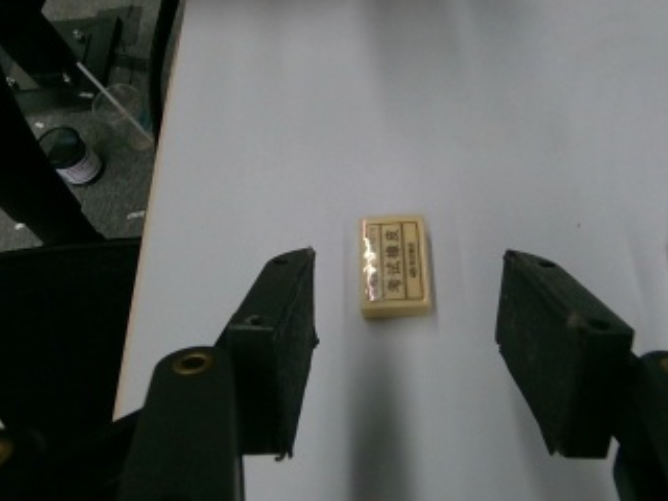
<question>would the small yellow eraser at (395,270) be more than 2 in across
Answer yes or no.</question>
<answer>no</answer>
<question>For this image, determine the depth of the small yellow eraser at (395,270). Roughly is fine. Tell me briefly.</question>
<answer>The camera is 6 in from the small yellow eraser at (395,270).</answer>
